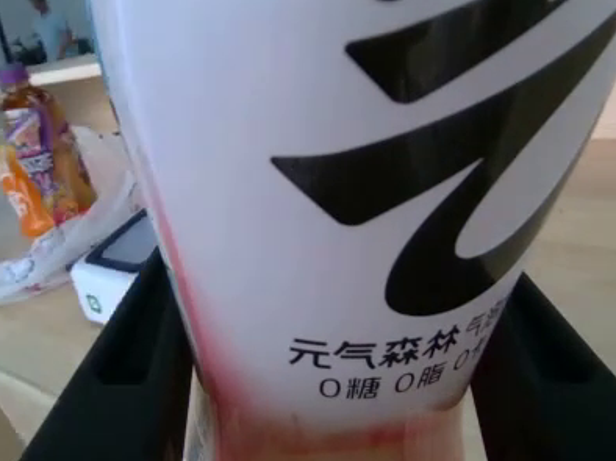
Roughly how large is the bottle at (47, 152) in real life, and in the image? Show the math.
Physical size: about 16.8 cm
Edge pixels: (8, 68), (76, 214)
Apparent size = sqrt((76 - 8)^2 + (214 - 68)^2) = 161 px
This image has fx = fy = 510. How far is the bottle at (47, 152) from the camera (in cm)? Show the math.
Distance from the camera = focal length * physical size / apparent size = 510 * 16.8 / 161 = 53.2 cm
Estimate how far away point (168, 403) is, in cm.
7.9
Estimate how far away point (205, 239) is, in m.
0.064
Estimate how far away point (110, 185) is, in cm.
63.3
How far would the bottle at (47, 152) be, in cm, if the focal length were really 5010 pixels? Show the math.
Distance from the camera = focal length * physical size / apparent size = 5010 * 16.8 / 161 = 522.8 cm
